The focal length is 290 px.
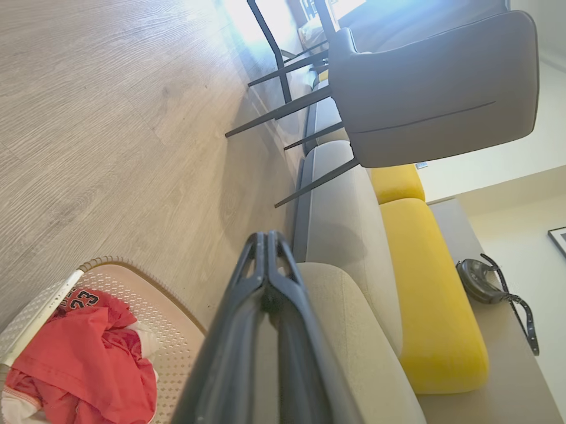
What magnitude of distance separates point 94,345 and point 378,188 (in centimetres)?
218.0

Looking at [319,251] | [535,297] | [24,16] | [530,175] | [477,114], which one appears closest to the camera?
[24,16]

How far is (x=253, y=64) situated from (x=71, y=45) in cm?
115.9

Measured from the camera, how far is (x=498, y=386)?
1.470m

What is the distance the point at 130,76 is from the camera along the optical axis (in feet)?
2.374

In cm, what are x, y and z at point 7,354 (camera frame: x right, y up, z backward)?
(-26.3, -13.7, -25.9)

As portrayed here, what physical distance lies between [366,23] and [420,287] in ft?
9.690

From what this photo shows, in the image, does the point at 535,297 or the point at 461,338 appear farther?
the point at 535,297

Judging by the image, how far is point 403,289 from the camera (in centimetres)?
161.4

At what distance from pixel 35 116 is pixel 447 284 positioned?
5.925 ft

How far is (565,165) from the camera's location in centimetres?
220.3

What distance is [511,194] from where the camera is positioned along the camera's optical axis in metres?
2.427

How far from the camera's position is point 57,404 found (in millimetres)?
348

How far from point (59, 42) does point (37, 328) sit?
0.603 m

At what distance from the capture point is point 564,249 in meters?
2.152

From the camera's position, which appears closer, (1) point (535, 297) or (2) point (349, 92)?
(2) point (349, 92)

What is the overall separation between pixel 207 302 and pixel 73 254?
354mm

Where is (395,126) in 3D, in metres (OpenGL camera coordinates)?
(0.373, 0.285, -0.961)

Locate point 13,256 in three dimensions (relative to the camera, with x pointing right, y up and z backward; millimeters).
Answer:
(-398, -66, -402)

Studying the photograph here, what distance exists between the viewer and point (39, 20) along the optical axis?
0.534m

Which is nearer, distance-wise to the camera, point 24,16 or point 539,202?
point 24,16

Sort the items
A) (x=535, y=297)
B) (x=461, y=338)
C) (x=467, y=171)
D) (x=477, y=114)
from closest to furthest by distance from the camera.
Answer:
(x=477, y=114)
(x=461, y=338)
(x=535, y=297)
(x=467, y=171)

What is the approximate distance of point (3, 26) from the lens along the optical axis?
0.469m
